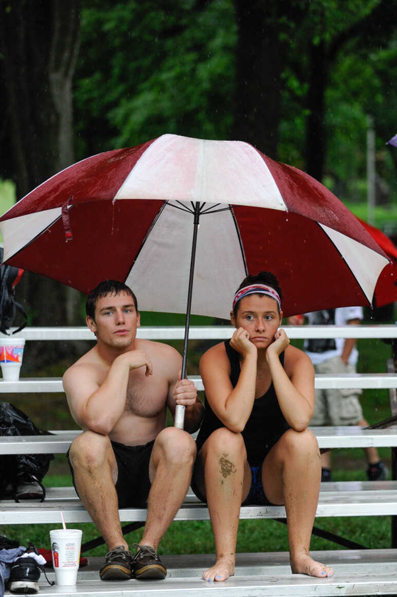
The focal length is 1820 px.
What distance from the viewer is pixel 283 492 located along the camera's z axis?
854cm

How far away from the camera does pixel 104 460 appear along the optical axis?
321 inches

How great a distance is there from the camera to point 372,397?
27786mm

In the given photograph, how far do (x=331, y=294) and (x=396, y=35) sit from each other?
2247cm

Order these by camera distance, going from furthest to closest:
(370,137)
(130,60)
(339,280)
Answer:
(370,137), (130,60), (339,280)

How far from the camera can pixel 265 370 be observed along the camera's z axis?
9.05 meters

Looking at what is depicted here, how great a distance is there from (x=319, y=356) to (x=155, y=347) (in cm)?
738

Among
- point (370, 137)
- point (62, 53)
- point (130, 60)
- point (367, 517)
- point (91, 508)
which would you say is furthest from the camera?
point (370, 137)

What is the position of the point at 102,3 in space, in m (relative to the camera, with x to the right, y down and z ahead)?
(-1.61, -4.97, 30.58)

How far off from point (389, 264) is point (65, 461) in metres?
10.8

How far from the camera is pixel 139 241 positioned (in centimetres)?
1019

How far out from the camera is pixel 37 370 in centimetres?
2380

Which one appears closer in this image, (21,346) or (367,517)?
(21,346)

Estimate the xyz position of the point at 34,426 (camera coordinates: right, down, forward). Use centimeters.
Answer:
(-91, 71, 1009)

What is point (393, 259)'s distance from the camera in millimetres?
13462

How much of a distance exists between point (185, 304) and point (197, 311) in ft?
0.27

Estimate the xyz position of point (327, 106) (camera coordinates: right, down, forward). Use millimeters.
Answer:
(3000, -4467, 42308)

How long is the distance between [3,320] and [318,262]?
1815mm

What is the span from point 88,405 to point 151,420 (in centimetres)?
87

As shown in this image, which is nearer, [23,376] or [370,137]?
[23,376]

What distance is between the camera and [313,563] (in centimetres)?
820

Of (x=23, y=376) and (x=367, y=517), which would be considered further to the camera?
(x=23, y=376)

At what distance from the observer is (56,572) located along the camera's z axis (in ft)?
26.2
